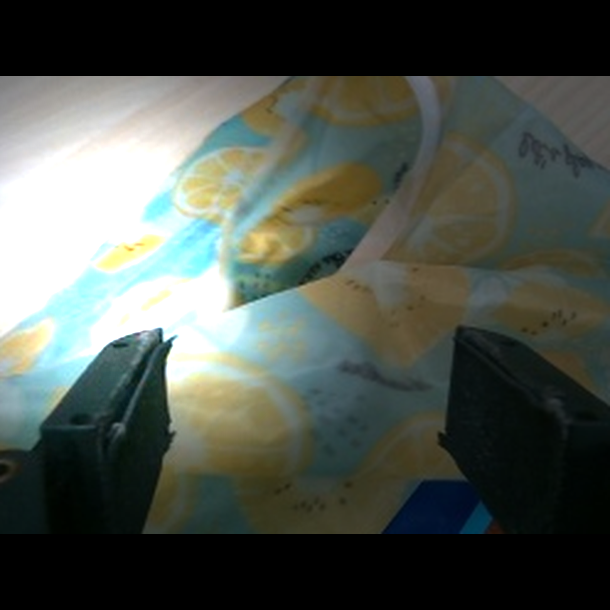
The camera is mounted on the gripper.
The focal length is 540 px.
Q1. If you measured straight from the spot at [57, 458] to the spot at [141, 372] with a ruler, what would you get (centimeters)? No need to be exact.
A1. 2

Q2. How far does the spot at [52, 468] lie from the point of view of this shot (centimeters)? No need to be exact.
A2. 7

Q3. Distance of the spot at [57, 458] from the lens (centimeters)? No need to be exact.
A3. 6

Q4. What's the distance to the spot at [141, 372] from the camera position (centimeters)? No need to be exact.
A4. 8

